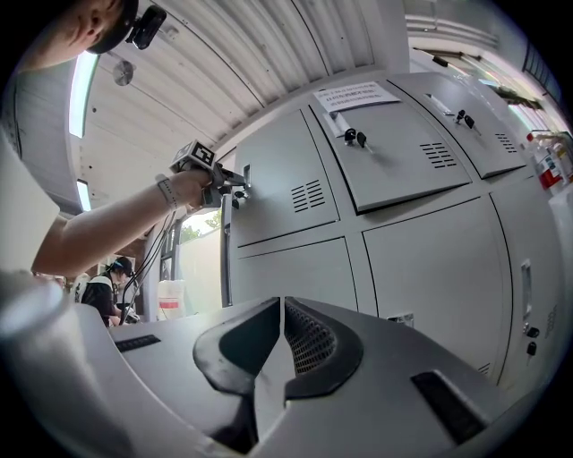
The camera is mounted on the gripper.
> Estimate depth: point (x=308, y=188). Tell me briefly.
279 mm, roughly.
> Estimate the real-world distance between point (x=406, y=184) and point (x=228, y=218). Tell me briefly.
It comes to 1615 mm.
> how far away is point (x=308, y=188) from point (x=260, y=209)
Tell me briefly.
Just about 127 mm.
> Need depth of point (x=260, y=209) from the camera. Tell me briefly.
The camera is 330 mm from point (x=260, y=209).
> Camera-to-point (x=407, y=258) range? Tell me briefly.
Point (x=407, y=258) sits about 164 mm away.
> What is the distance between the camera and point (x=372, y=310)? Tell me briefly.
That's 171 mm.
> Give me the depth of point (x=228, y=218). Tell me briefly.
The depth is 1532 mm.
